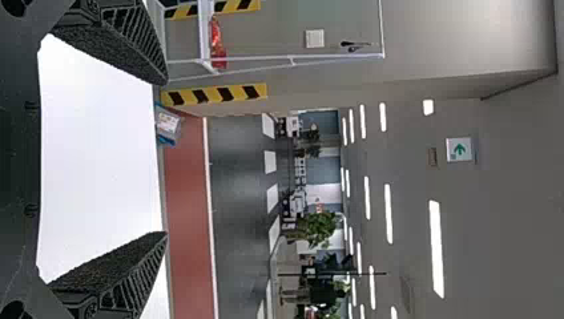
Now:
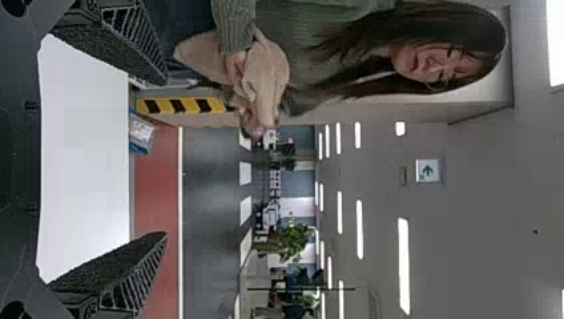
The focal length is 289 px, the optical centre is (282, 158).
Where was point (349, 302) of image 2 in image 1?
[380, 286]
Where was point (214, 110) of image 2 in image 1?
[236, 99]
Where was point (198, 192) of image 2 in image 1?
[226, 181]
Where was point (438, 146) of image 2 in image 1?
[470, 125]
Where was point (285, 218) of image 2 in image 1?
[312, 205]
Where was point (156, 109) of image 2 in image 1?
[180, 101]
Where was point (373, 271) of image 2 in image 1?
[404, 256]
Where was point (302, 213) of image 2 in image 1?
[329, 199]
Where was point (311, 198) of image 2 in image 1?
[338, 184]
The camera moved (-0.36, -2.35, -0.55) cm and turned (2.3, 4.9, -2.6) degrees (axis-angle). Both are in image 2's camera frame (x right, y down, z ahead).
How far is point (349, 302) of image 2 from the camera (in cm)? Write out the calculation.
Match in image 1: (380, 286)
Lens distortion: small
Without the rotation = (380, 286) rotated by (-2.3, -4.9, 2.6) degrees = (349, 301)
Shift in y = 301 - 302 = -1 px, too small to triangulate
Estimated depth ≈ 715.8 cm
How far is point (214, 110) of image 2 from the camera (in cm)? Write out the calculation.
Match in image 1: (236, 99)
Lens distortion: small
Without the rotation = (236, 99) rotated by (-2.3, -4.9, 2.6) degrees = (213, 107)
Shift in y = 107 - 110 = -3 px, too small to triangulate
Estimated depth ≈ 209.0 cm
